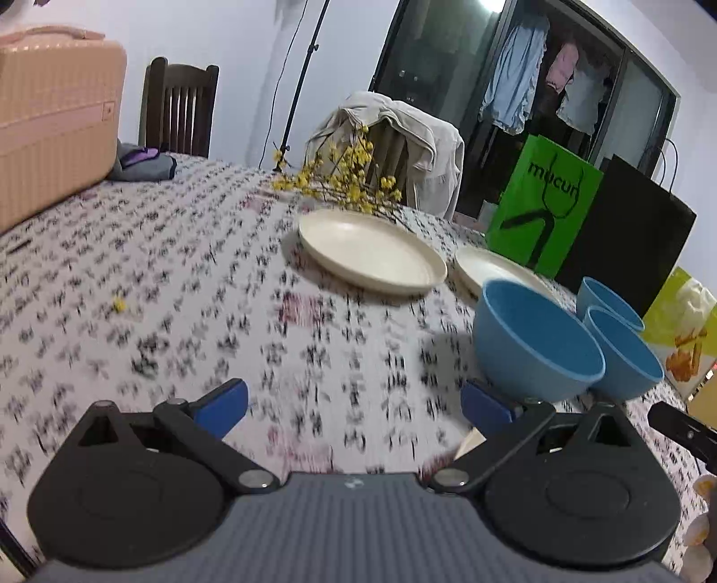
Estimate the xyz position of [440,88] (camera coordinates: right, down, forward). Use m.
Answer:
(0.550, -1.358, 1.801)

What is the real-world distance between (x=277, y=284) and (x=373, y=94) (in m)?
1.154

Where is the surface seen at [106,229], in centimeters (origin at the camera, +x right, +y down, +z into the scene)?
(-30.8, -8.6, 32.5)

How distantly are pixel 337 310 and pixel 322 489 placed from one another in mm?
283

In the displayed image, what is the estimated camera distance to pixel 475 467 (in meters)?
0.063

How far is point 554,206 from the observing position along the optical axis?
60.1 cm

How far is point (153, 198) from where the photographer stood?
42.6 centimetres

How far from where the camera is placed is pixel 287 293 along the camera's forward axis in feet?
1.096

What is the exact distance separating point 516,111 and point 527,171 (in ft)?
7.418

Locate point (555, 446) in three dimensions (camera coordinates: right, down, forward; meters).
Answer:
(0.060, 0.044, 0.081)

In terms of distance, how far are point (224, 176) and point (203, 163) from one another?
0.306ft

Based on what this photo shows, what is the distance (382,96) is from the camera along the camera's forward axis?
3.838 ft

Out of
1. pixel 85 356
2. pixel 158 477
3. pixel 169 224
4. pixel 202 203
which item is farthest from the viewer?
pixel 202 203

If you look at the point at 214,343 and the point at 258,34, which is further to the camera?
the point at 258,34

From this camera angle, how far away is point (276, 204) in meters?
0.533

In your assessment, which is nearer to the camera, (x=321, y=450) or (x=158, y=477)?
(x=158, y=477)

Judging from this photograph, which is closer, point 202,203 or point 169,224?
point 169,224

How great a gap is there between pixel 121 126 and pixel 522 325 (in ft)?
3.070

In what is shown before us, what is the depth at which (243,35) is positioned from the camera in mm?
1050

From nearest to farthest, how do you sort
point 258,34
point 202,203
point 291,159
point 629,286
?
1. point 202,203
2. point 629,286
3. point 258,34
4. point 291,159

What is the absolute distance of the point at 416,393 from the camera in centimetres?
27.0

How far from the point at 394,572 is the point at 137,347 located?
0.815ft

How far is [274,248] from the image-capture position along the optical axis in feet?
1.333
